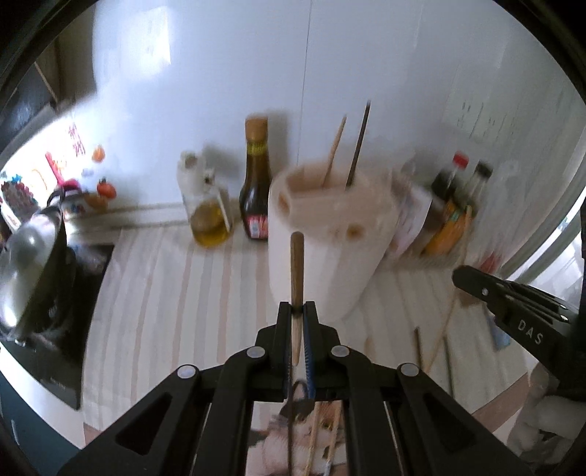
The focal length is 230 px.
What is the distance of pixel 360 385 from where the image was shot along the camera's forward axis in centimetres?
5.9

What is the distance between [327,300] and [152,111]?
38.0 centimetres

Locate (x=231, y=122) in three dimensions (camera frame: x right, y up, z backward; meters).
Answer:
(-0.095, 0.193, -0.297)

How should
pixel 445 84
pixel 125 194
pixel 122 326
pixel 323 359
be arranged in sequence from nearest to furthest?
pixel 323 359
pixel 445 84
pixel 122 326
pixel 125 194

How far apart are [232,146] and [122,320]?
14.02 inches

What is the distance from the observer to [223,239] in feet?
1.335

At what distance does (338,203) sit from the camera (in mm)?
216

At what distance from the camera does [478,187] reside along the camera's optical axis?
27.3 cm

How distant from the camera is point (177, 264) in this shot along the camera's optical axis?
37.5 centimetres

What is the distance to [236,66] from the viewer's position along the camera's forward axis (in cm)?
22.5

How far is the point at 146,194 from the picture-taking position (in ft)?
1.262

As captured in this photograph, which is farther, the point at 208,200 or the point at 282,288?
the point at 208,200

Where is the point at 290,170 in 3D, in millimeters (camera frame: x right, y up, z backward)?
(-4, 88, -244)

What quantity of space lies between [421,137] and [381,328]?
33.7 cm

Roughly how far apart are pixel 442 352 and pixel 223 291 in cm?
39.5

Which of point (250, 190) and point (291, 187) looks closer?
point (291, 187)

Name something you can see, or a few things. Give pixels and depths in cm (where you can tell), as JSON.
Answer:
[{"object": "oil bottle", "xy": [207, 204], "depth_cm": 33.4}, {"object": "light wooden chopstick", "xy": [296, 263]}, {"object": "striped cloth", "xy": [175, 292], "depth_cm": 34.3}, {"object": "dark sauce bottle", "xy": [255, 182], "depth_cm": 32.2}, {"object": "white utensil holder", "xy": [329, 252], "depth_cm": 18.9}]

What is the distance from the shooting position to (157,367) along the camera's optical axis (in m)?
0.264
